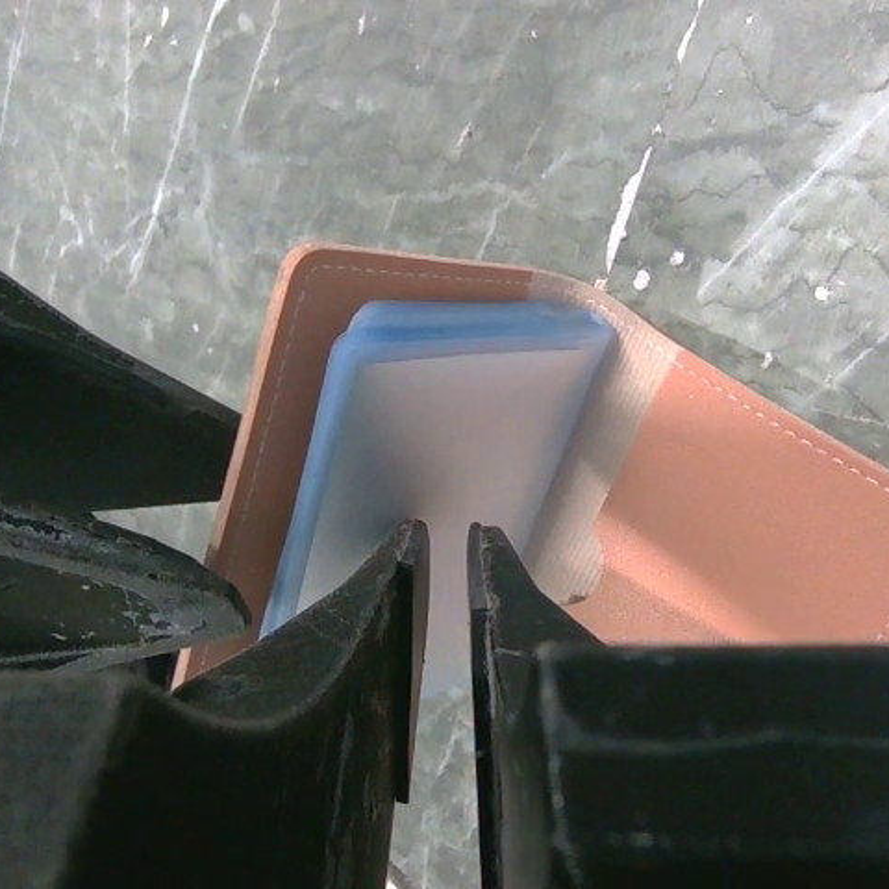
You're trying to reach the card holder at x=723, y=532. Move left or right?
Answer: right
